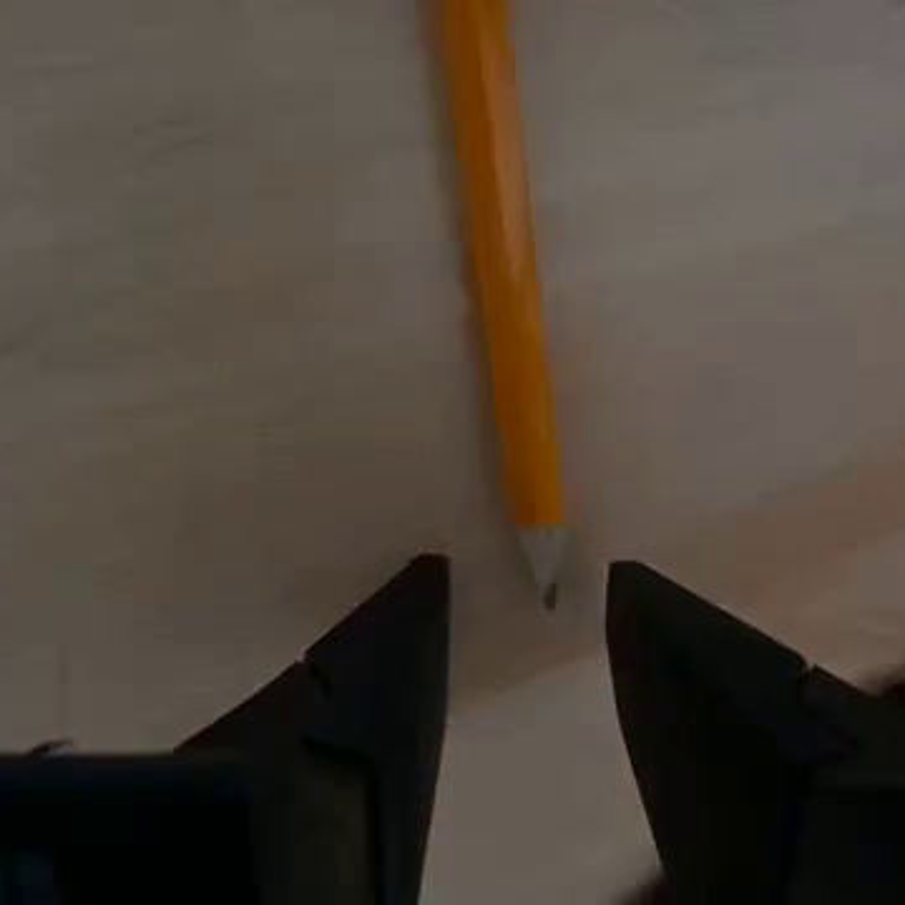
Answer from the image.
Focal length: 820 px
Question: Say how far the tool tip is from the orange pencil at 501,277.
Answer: approximately 4.4 centimetres

